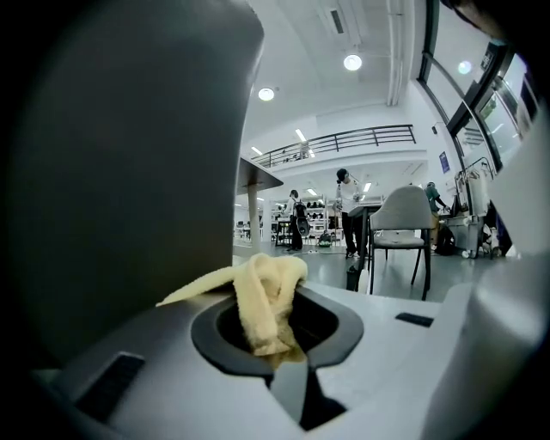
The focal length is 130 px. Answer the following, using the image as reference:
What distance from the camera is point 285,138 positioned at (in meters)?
6.779

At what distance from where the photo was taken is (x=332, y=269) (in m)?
1.571

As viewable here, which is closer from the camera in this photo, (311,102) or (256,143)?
(311,102)

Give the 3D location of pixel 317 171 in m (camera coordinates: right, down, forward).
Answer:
(1.443, -1.566, 4.081)

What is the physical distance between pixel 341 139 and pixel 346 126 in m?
0.763

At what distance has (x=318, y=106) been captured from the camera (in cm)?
424.8

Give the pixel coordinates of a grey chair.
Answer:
(403, 219)

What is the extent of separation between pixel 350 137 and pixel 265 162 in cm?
363.5

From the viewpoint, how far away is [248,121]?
18.473ft

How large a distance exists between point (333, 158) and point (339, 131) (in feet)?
5.026

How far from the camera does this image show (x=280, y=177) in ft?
15.568

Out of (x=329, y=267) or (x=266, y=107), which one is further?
(x=266, y=107)

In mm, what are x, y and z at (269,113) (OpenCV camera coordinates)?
(-225, -4902, 5070)

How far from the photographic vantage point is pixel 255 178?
0.512 meters

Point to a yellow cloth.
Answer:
(267,296)

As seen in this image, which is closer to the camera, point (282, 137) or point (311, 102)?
point (311, 102)

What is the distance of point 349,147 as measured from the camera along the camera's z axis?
144.59 inches

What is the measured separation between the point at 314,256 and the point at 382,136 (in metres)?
4.498

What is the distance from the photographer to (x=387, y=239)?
0.798m
